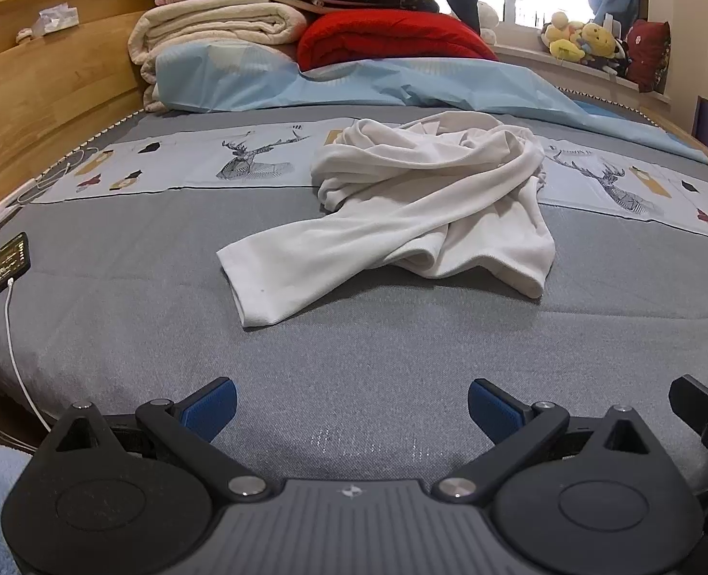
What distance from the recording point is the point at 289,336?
0.887 ft

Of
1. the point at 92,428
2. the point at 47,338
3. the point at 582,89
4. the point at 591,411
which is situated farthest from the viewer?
the point at 582,89

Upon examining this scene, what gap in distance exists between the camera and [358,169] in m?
0.378

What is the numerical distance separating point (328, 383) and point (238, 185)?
35.3 centimetres

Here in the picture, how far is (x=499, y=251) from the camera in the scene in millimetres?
295

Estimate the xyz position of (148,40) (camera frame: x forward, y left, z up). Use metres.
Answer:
(0.868, 0.713, 0.867)

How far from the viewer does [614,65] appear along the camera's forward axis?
1.082 m

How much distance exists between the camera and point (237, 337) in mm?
270

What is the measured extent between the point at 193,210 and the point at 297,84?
639 mm

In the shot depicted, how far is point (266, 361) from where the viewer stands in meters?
0.252

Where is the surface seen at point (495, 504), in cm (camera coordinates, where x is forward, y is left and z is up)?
(5.3, -2.6, -3.9)

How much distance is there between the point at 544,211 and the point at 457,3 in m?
0.933

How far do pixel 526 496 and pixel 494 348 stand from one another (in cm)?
21.3

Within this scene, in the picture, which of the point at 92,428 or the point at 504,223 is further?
the point at 504,223

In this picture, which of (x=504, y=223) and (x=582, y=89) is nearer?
(x=504, y=223)

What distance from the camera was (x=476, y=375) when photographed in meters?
0.235

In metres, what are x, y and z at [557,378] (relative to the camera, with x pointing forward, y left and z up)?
(0.227, -0.149, -0.066)

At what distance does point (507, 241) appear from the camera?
0.338m

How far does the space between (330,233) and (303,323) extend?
85 millimetres

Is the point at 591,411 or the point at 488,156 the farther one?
the point at 488,156

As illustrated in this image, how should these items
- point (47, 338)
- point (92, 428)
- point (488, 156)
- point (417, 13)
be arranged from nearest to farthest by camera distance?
point (92, 428), point (47, 338), point (488, 156), point (417, 13)

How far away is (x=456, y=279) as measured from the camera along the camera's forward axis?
312 millimetres

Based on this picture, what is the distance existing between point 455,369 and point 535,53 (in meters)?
1.551
